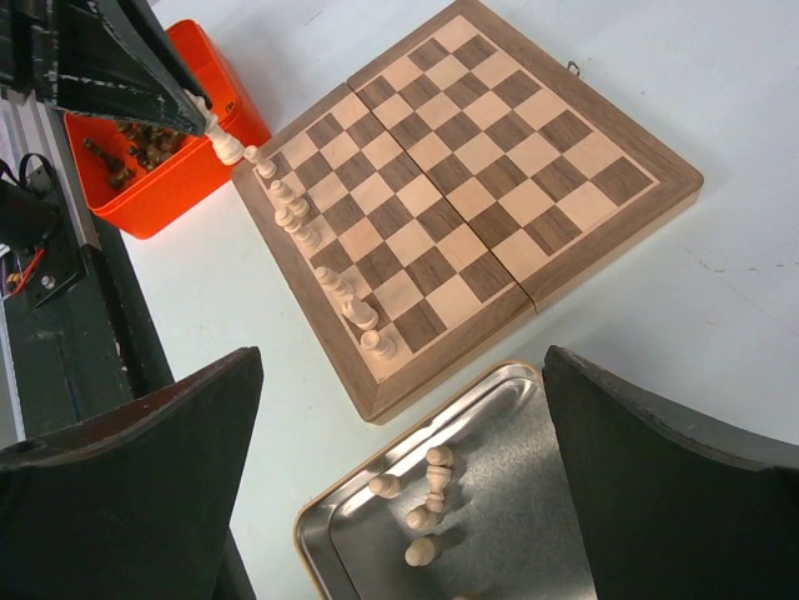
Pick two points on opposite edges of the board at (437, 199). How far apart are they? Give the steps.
Real span ≈ 28.4 cm
Opposite edges: (297, 299), (591, 90)
Apparent span = √((591 − 297)² + (299 − 90)²) = 361 px
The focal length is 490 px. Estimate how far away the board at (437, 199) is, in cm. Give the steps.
Depth = focal length × real span ÷ apparent span = 490 × 28.4 ÷ 361 = 38.5 cm
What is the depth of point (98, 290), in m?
0.502
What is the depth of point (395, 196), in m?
0.398
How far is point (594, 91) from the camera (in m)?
0.376
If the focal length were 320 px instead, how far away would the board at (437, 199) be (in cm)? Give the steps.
Depth = focal length × real span ÷ apparent span = 320 × 28.4 ÷ 361 = 25.2 cm
